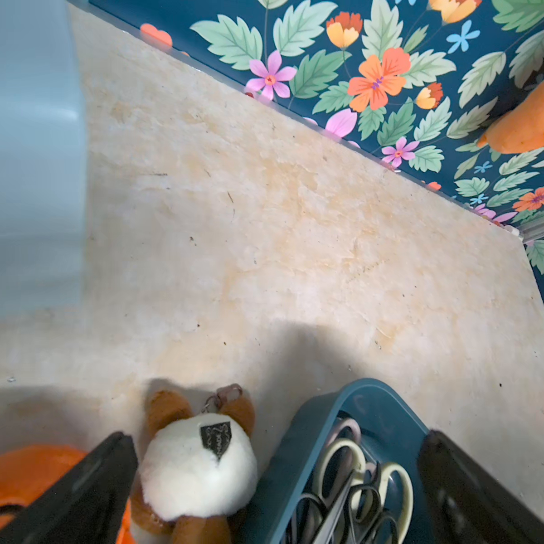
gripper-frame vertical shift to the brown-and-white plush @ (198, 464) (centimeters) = down: 8.4
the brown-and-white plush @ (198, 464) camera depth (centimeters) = 17.6
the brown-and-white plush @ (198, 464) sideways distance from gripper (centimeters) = left: 4.9
